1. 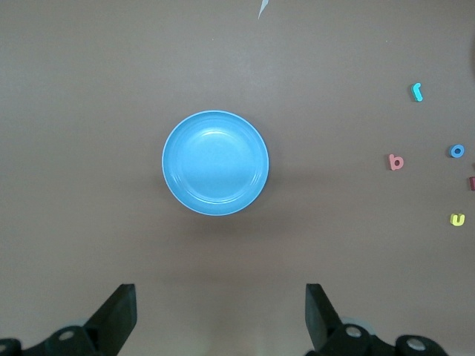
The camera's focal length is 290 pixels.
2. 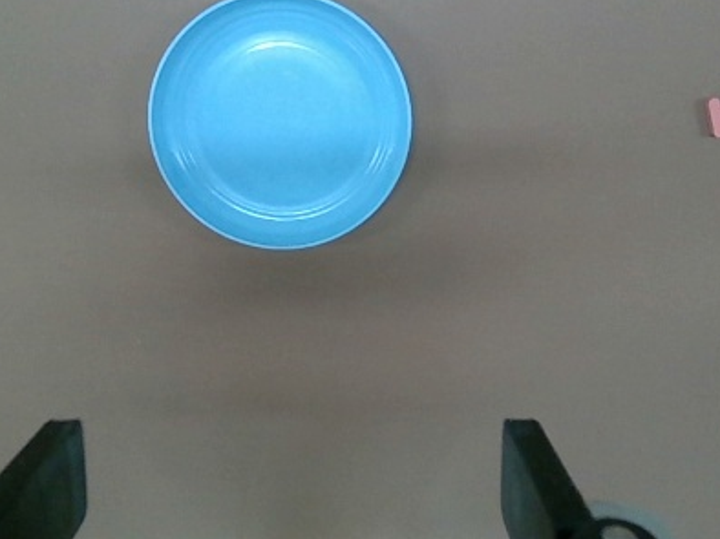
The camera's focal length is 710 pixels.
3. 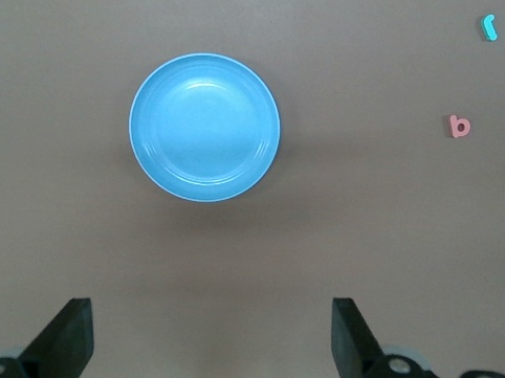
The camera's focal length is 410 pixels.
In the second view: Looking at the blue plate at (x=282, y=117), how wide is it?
Approximately 199 millimeters.
